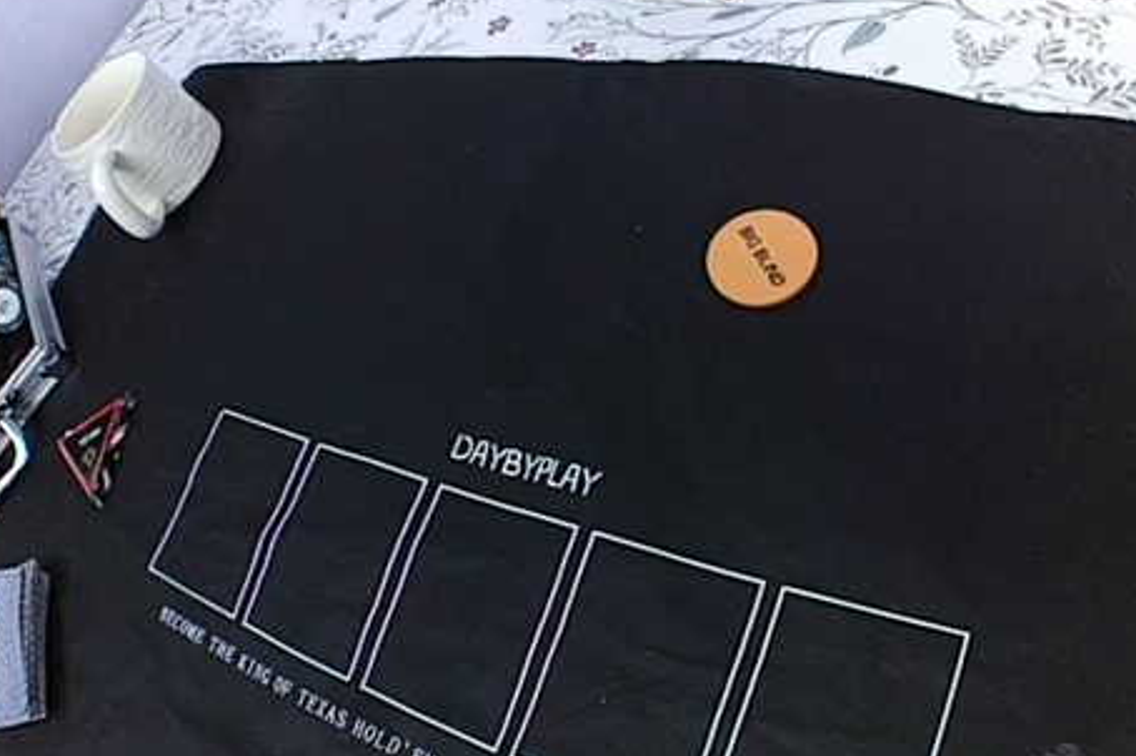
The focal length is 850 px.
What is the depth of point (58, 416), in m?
0.461
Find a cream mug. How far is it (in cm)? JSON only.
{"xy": [131, 133], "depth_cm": 45.8}
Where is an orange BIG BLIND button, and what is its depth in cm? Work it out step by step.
Pixel: (764, 251)
Edge pixels: (706, 259), (816, 259)
Size in pixels = 816 - 706 = 110 px
True size ≈ 4.8 cm
Depth = focal length × true size / size in pixels = 850 × 4.8 / 110 = 37.1 cm
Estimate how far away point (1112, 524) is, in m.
0.277
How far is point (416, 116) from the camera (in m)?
0.476
